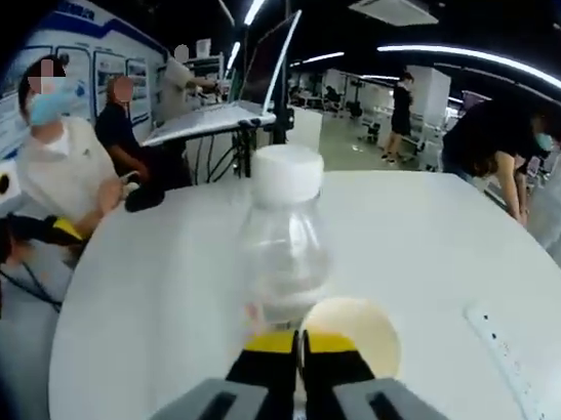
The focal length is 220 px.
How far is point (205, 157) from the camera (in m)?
1.63
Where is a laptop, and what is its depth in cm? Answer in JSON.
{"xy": [251, 106], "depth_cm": 42.8}
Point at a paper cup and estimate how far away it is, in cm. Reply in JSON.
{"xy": [361, 321], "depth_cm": 11.3}
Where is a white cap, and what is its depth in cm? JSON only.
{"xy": [287, 170], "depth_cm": 8.4}
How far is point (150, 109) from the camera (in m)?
2.81
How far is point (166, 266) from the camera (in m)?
0.26
